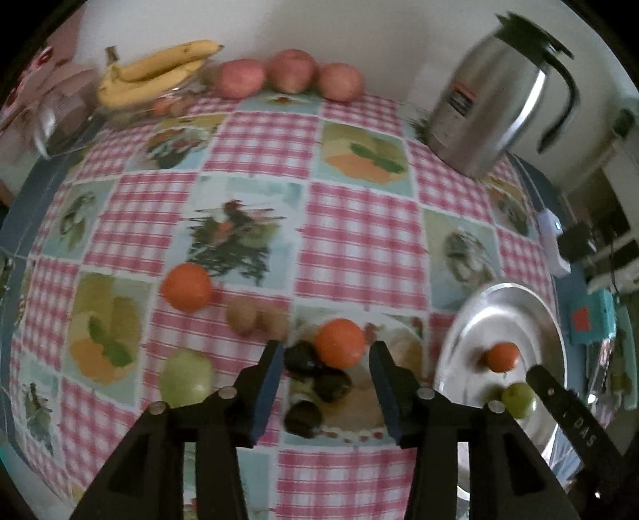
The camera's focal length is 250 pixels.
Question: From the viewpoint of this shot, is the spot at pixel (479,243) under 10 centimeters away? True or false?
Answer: False

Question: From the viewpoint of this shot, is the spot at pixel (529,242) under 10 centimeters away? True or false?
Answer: False

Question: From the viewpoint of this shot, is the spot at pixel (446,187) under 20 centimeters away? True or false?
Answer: False

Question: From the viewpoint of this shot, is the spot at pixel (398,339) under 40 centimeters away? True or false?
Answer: True

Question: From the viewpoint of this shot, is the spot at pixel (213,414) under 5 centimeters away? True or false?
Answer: False

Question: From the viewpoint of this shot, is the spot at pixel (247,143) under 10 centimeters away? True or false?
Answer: False

